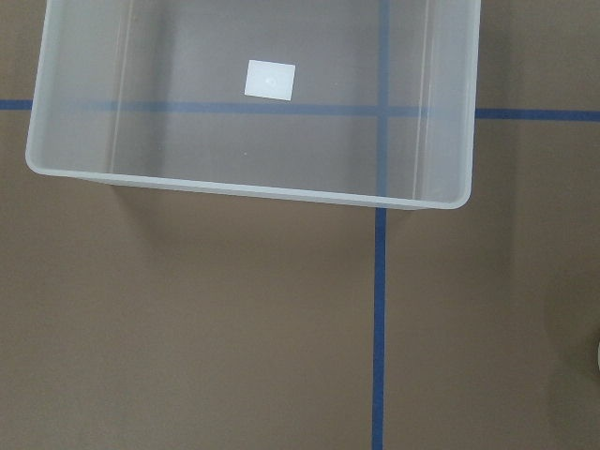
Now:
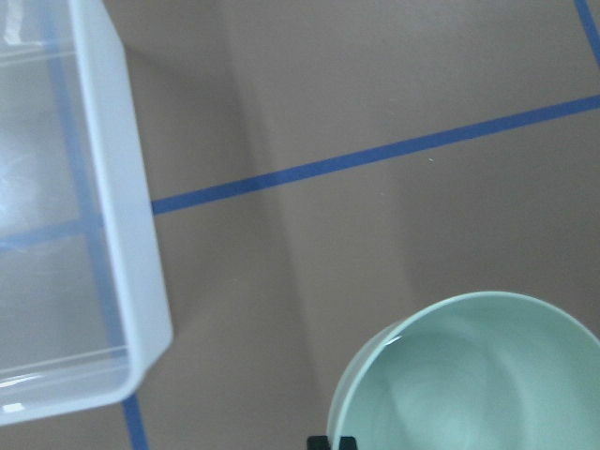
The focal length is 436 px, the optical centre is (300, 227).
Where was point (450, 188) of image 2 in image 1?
out of view
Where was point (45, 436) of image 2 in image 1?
[323, 244]
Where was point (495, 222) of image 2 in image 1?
out of view
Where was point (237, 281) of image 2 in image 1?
[475, 179]
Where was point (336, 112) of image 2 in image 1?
[577, 77]
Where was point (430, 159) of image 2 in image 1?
out of view
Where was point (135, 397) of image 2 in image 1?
[387, 236]
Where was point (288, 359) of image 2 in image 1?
[496, 242]
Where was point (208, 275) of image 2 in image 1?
hidden
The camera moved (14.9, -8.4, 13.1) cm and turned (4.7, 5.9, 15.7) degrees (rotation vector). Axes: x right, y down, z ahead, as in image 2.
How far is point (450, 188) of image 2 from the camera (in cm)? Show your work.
Same point in image 1: out of view, so can't triangulate
Estimated depth ~ 31.2 cm
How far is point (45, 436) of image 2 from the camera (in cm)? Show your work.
Same point in image 1: (323, 244)
Lens distortion: small
Corrected for the turn = (323, 244) rotated by (-4.7, -5.9, -15.7) degrees = (287, 279)
Disparity in x = 287 - 45 = 242 px
Pixels from centre = 287 - 300 = -13 px
Depth = (focal length * move right - pixels from centre * move ahead) / disparity = (436 * 14.9 - (-13) * 13.1) / 242 = (6496.4 - (-170.3)) / 242 = 6666.7 / 242 = 27.5 cm
